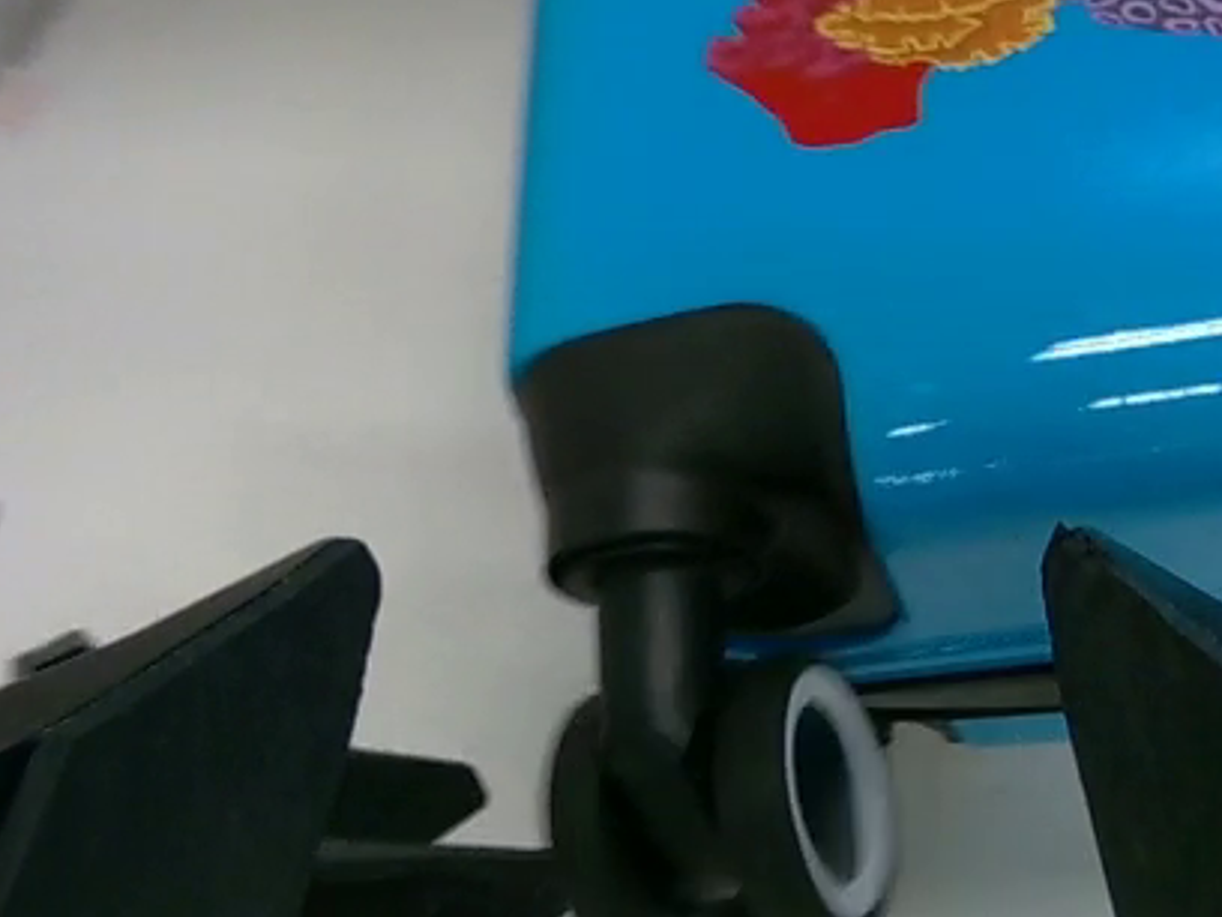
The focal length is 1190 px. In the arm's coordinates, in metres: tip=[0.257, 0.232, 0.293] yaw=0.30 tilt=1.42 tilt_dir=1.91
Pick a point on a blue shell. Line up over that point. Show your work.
Blue shell: at (1136, 277)
Going straight down, the gripper lands at: (863, 754)
Gap right in the image ~ 0.063 m
Gap up in the image ~ 0.060 m
Image right, in the arm's axes = (cos(yaw), sin(yaw)) = (cos(0.30), sin(0.30)) = (0.955, 0.296)
Image up, in the arm's axes = (-sin(yaw), cos(yaw)) = (-0.296, 0.955)
Move = gap right * image right + gap up * image up = 0.063 * (0.955, 0.296) + 0.060 * (-0.296, 0.955) = (0.042, 0.076) m
Target = tip + move = (0.257, 0.232) + (0.042, 0.076) = (0.299, 0.308) m
Distance to move = sqrt(0.042**2 + 0.076**2) = 0.087 m
Lined up before the move (within 0.02 m)? 0.087 >= 0.02, so no
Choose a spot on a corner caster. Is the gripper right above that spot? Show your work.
Corner caster: at (759, 831)
Going straight down, the gripper lands at: (863, 754)
Gap right in the image ~ -0.014 m
Gap up in the image ~ -0.018 m
Image right, in the arm's axes = (cos(yaw), sin(yaw)) = (cos(0.30), sin(0.30)) = (0.955, 0.296)
Image up, in the arm's axes = (-sin(yaw), cos(yaw)) = (-0.296, 0.955)
Move = gap right * image right + gap up * image up = -0.014 * (0.955, 0.296) + (-0.018) * (-0.296, 0.955) = (-0.008, -0.021) m
Target = tip + move = (0.257, 0.232) + (-0.008, -0.021) = (0.249, 0.211) m
Distance to move = sqrt((-0.008)**2 + (-0.021)**2) = 0.022 m
Lined up (within 0.02 m)? 0.022 >= 0.02, so no
